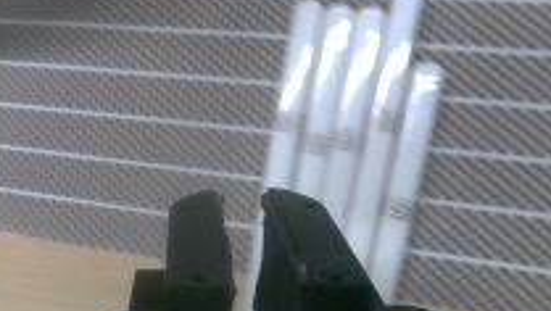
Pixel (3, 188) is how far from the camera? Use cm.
Somewhere near 16.2 centimeters.
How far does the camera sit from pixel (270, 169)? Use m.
Looks like 0.147 meters.
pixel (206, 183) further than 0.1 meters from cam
Yes
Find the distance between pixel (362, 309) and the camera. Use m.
Depth: 0.074 meters.
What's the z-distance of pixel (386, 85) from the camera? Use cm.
It's roughly 14.5 centimeters from the lens.
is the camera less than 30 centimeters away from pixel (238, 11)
Yes
